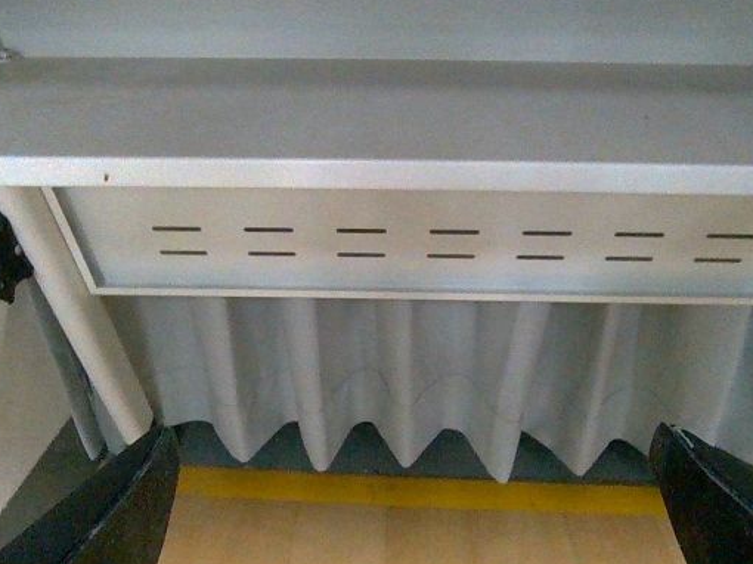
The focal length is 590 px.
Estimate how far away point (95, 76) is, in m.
0.486
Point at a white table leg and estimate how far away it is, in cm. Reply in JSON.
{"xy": [76, 313], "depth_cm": 56.6}
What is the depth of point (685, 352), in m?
0.699
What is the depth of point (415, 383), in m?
0.767
